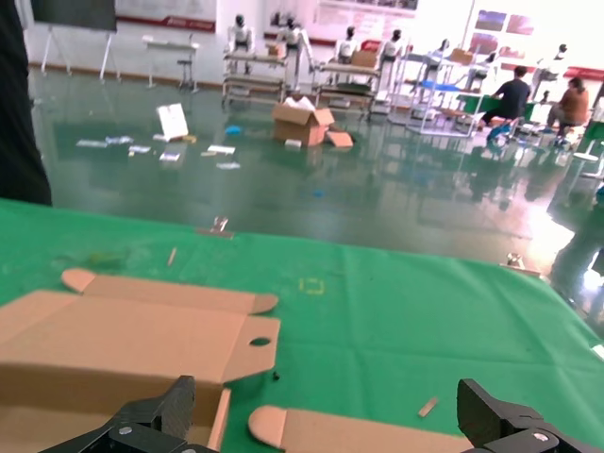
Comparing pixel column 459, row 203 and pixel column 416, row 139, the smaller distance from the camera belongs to pixel column 459, row 203.
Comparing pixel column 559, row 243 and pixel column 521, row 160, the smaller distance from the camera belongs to pixel column 559, row 243.
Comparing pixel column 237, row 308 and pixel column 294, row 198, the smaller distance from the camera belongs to pixel column 237, row 308.
